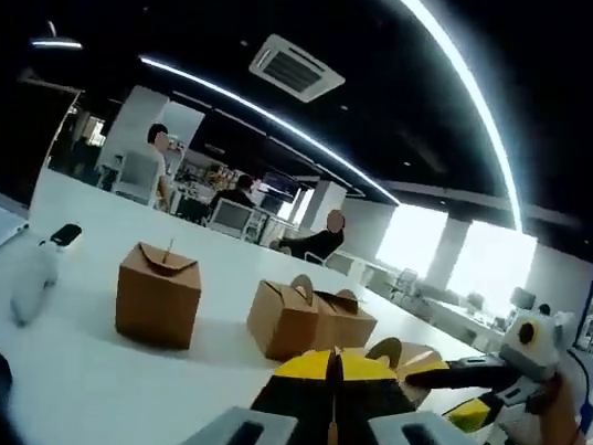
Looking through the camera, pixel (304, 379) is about 7.4 centimetres away.
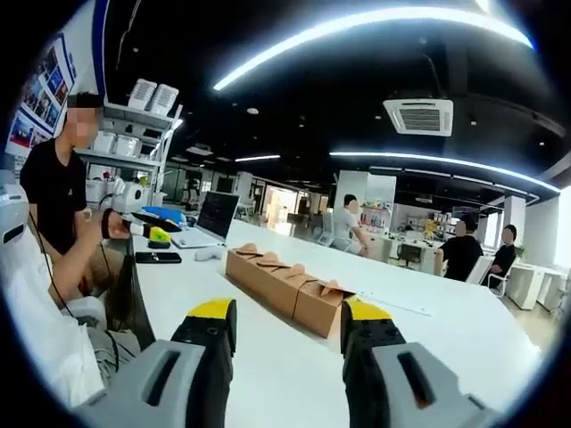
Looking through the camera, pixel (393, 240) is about 284.9 centimetres away.
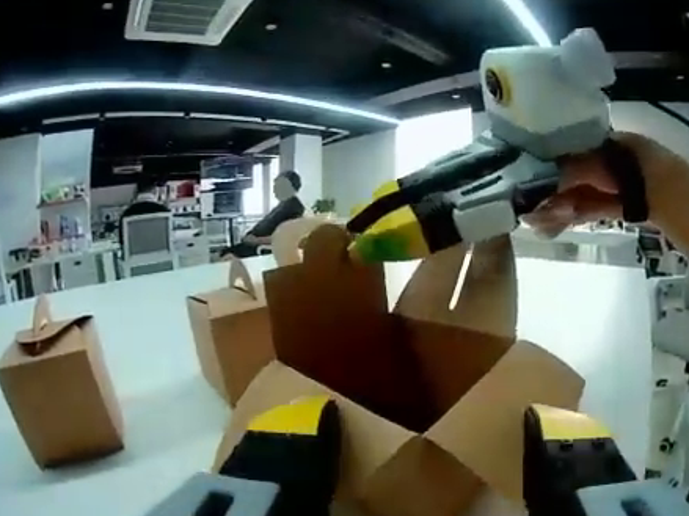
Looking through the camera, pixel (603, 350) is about 26.8 centimetres away.
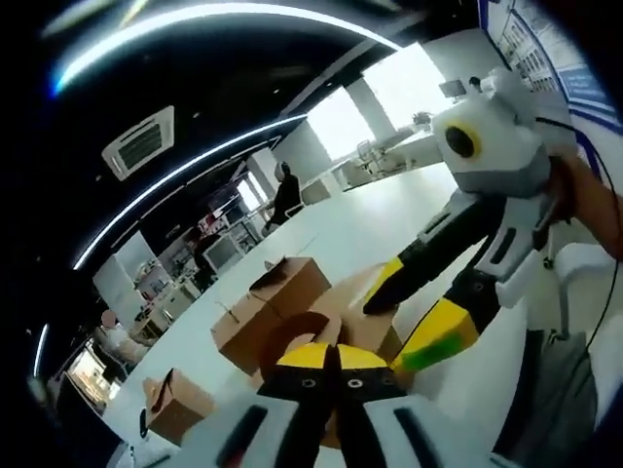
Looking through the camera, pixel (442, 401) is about 11.8 centimetres away.
